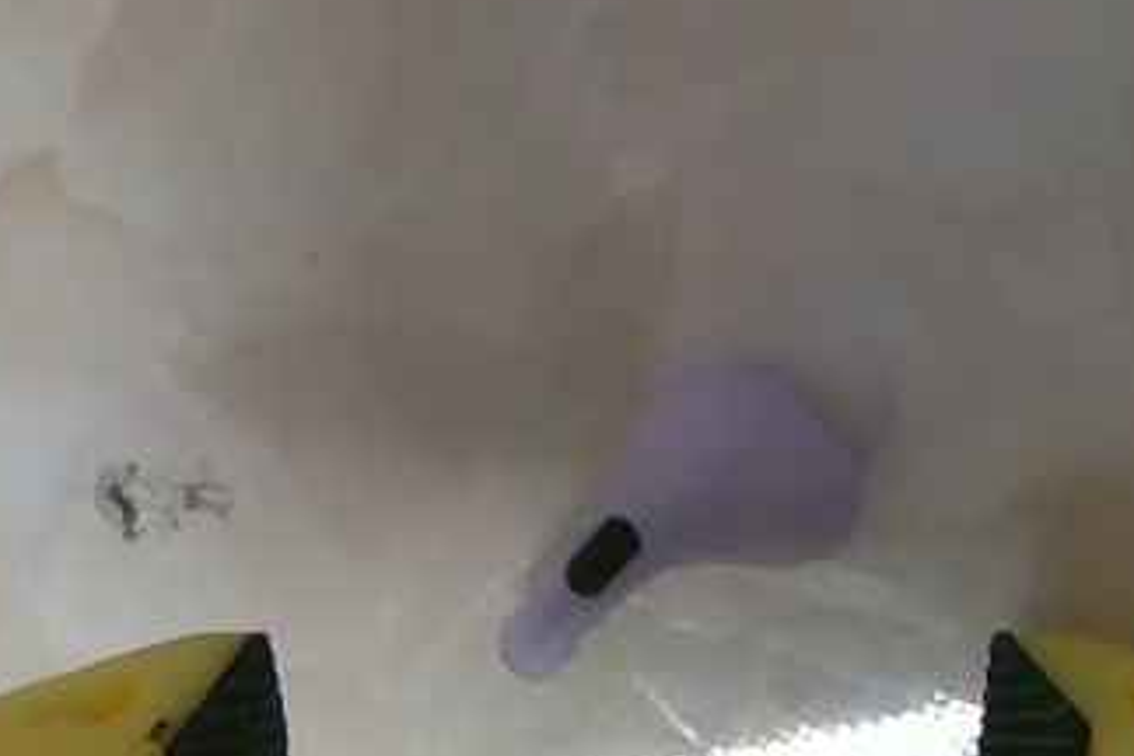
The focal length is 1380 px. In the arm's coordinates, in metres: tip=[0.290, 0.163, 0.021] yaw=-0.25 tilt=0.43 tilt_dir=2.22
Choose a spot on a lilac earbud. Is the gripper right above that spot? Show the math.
Lilac earbud: at (733, 474)
Going straight down, the gripper lands at: (688, 618)
Offset right in the image: about 0.003 m
Offset up in the image: about 0.012 m
Image right, in the arm's axes = (cos(yaw), sin(yaw)) = (cos(-0.25), sin(-0.25)) = (0.969, -0.247)
Image up, in the arm's axes = (-sin(yaw), cos(yaw)) = (0.247, 0.969)
Move = offset right * image right + offset up * image up = 0.003 * (0.969, -0.247) + 0.012 * (0.247, 0.969) = (0.006, 0.011) m
Goal = tip + move = (0.290, 0.163) + (0.006, 0.011) = (0.296, 0.174) m
Distance to move = sqrt(0.006^2 + 0.011^2) = 0.013 m
Lined up (within 0.02 m)? 0.013 < 0.02, so yes
